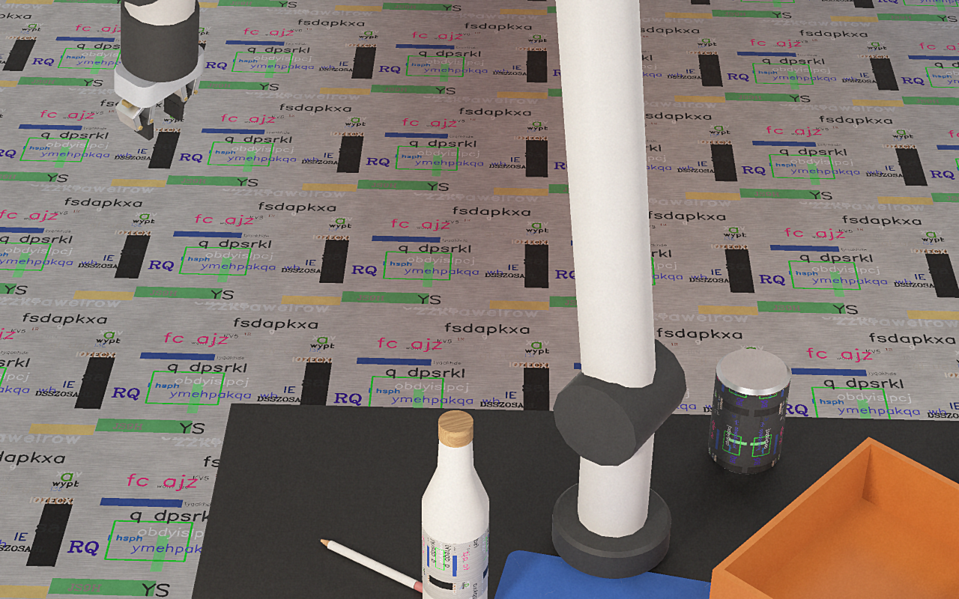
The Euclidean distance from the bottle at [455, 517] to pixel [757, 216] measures 1.84m.
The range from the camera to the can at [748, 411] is 1.90m.
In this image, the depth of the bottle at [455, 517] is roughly 1.68m.
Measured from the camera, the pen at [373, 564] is 1.83m away.
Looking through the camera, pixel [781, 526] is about 1.79m away.
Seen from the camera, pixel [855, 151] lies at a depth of 3.60m.
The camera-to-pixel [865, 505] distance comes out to 1.91m.
